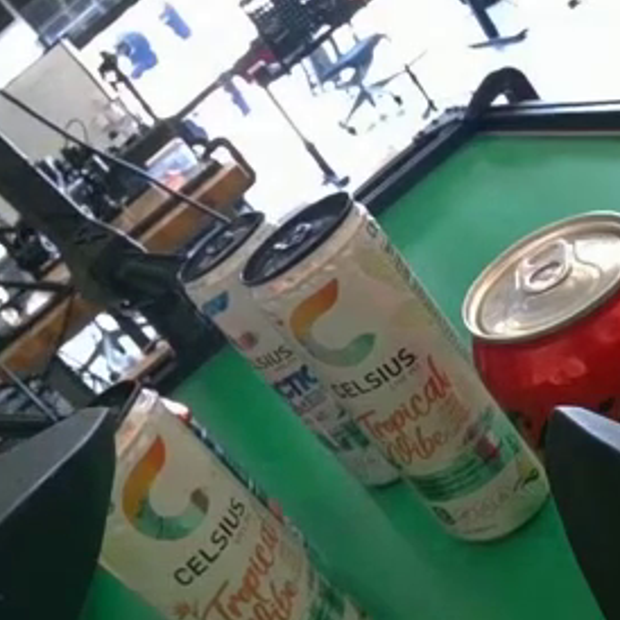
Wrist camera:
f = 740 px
**Question:** width check, the white canned beverage @ column 331, row 279 vs 20 millimetres: is it wider
**Answer:** Yes

**Question:** Longest side of the white canned beverage @ column 331, row 279 — how long, in millimeters?
**Answer:** 167 millimetres

**Question:** In terms of distance to the camera, which is greater: the white can @ column 204, row 553 or the red can @ column 596, row 333?
**Answer:** The white can

**Question:** Camera-to-white canned beverage @ column 331, row 279 range, in millimeters?
**Answer:** 270 millimetres

